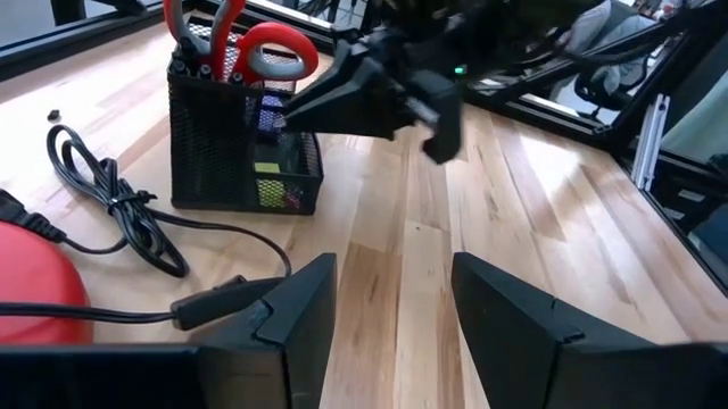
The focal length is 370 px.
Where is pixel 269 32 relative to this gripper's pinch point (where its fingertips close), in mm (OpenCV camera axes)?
(-57, -104, 68)

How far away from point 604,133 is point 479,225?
0.413 metres

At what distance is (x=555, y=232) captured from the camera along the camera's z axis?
38.5 centimetres

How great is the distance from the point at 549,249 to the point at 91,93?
0.456 m

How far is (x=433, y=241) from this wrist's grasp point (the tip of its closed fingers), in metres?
0.213

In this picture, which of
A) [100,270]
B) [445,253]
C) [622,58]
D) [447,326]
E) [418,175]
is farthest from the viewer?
[622,58]

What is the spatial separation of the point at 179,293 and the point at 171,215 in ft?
0.222

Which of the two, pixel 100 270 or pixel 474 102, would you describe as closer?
pixel 100 270

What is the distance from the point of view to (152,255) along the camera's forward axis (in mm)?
208

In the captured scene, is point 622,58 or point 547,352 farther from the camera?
point 622,58

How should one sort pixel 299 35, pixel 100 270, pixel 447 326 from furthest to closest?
pixel 447 326 > pixel 100 270 > pixel 299 35

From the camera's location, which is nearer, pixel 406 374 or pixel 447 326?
pixel 406 374

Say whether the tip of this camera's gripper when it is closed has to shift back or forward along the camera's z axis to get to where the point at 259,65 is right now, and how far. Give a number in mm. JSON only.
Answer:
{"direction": "forward", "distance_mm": 84}

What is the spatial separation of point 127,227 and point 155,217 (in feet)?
0.072

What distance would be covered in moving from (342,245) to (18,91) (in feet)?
0.994

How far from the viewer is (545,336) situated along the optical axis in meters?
0.062

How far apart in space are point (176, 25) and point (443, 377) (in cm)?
24.8

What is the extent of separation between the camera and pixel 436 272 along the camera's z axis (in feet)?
0.950

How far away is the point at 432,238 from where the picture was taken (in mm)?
319

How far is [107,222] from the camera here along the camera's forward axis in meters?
0.235

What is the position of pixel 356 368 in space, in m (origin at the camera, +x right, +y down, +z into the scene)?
(-0.006, 0.093, 0.211)

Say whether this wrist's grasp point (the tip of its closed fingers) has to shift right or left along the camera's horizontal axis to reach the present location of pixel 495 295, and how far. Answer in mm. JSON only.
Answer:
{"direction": "right", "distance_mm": 18}

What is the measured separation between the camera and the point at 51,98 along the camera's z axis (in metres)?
0.312

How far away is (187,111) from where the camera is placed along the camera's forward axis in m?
0.214

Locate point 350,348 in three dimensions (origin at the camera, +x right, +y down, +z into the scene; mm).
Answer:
(-9, 84, 220)

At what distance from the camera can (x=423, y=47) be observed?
0.259 meters

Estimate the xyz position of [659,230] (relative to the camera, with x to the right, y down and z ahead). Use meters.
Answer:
(0.370, 0.029, 0.461)
